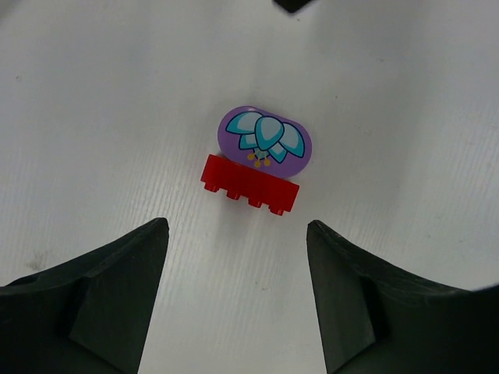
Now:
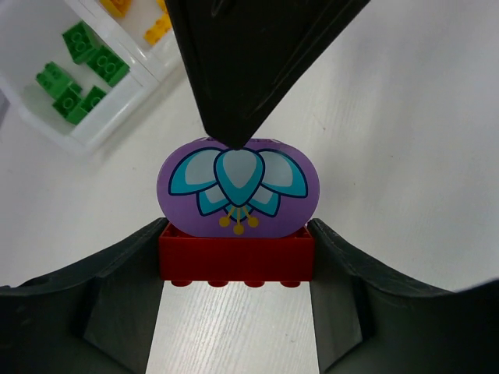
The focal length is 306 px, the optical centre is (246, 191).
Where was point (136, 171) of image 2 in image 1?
[27, 78]
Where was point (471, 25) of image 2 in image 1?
out of view
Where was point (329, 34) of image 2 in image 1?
moved
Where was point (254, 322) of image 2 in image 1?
[220, 272]
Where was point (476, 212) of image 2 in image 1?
[472, 129]
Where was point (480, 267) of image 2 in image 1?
[468, 191]
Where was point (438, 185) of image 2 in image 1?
[436, 98]
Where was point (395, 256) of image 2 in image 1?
[383, 184]
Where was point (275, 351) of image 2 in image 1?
[247, 301]
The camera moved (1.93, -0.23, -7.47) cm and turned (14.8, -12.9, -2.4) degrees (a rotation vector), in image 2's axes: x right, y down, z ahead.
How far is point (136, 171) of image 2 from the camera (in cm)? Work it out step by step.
In image 1: (27, 78)
Lens distortion: small
With the camera's turn undone = (27, 78) rotated by (-14.8, 12.9, 2.4) degrees = (129, 163)
Shift in y = 163 - 171 = -8 px, too small to triangulate
Depth by eye ≈ 34.2 cm
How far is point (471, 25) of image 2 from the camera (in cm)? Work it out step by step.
In image 1: out of view, so can't triangulate
Depth by eye ≈ 29.2 cm
